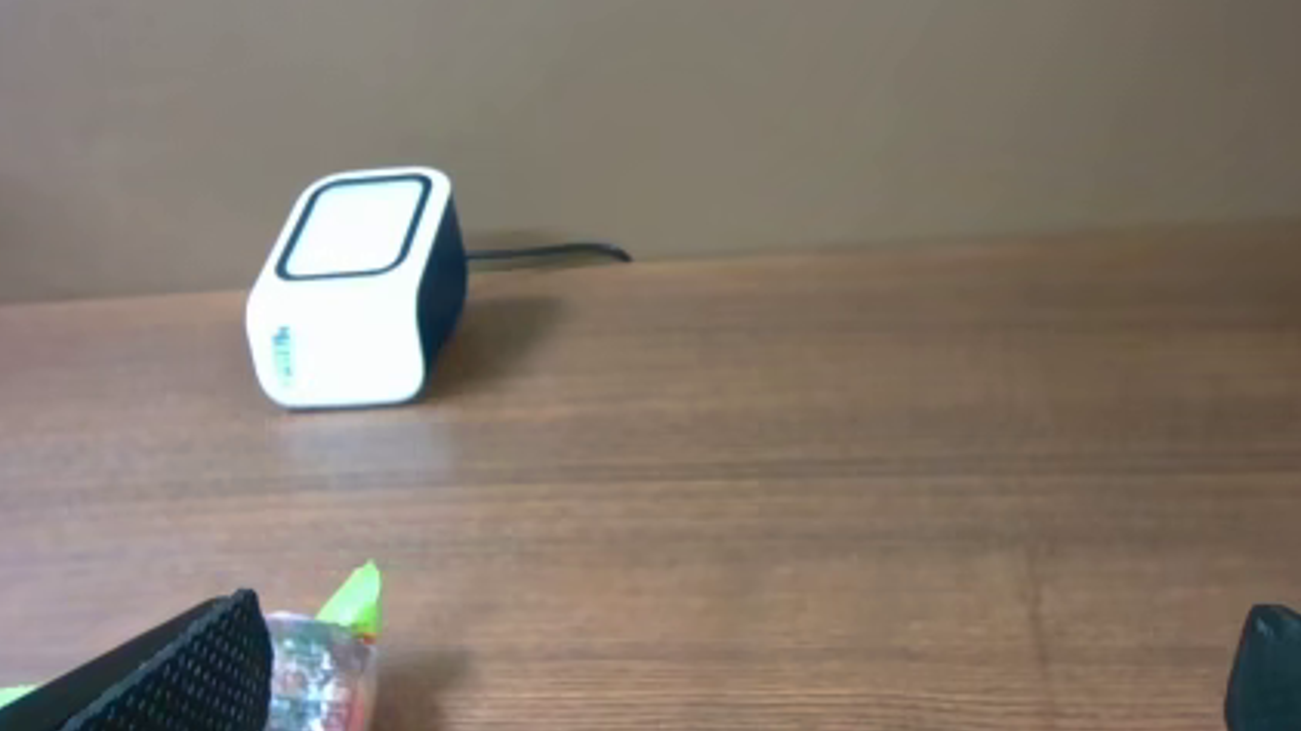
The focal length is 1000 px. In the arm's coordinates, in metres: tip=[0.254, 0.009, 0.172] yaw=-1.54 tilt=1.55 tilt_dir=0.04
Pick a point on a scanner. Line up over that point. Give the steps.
Scanner: pixel (352, 288)
Where the gripper would land: below the picture
Error right in the picture ≈ -0.213 m
Error up in the picture ≈ 0.371 m
Picture right, in the arm's axes = (cos(yaw), sin(yaw)) = (cos(-1.54), sin(-1.54)) = (0.031, -1.000)
Picture up, in the arm's axes = (-sin(yaw), cos(yaw)) = (1.000, 0.031)
Move = error right × picture right + error up × picture up = -0.213 × (0.031, -1.000) + 0.371 × (1.000, 0.031) = (0.364, 0.225) m
Target = tip + move = (0.254, 0.009) + (0.364, 0.225) = (0.618, 0.234) m
Length of the move = √(0.364² + 0.225²) = 0.428 m
Lined up already (within 0.02 m)? 0.428 ≥ 0.02, so no
